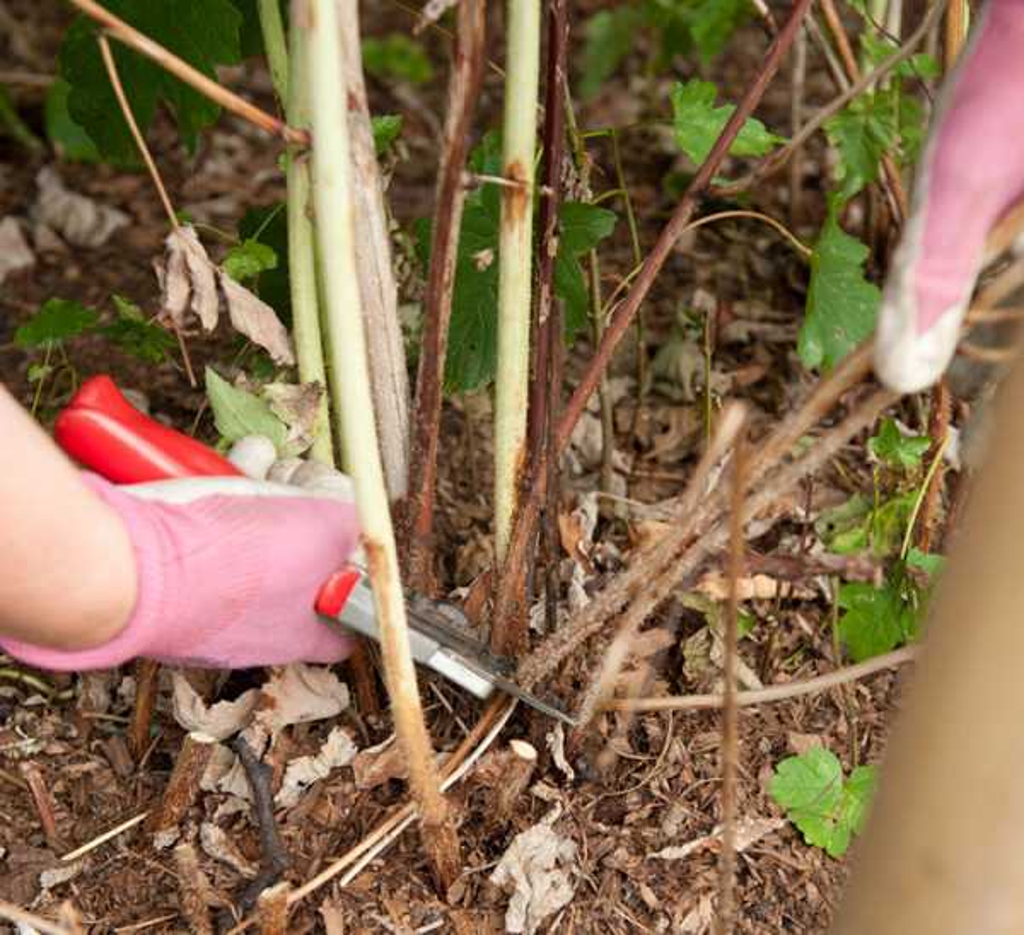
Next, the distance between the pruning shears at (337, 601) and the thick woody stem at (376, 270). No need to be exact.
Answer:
The distance separating the pruning shears at (337, 601) and the thick woody stem at (376, 270) is roughly 12 centimetres.
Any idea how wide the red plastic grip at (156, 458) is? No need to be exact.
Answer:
The width across the red plastic grip at (156, 458) works out to 2 centimetres.
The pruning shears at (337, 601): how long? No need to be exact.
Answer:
Measured end to end, the pruning shears at (337, 601) is approximately 21 centimetres.
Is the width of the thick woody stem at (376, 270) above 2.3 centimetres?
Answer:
No
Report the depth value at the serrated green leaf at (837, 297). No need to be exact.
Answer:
The distance between the lens and the serrated green leaf at (837, 297) is 86 centimetres.
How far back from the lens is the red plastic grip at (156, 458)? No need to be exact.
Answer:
From the lens, the red plastic grip at (156, 458) is about 75 centimetres away.
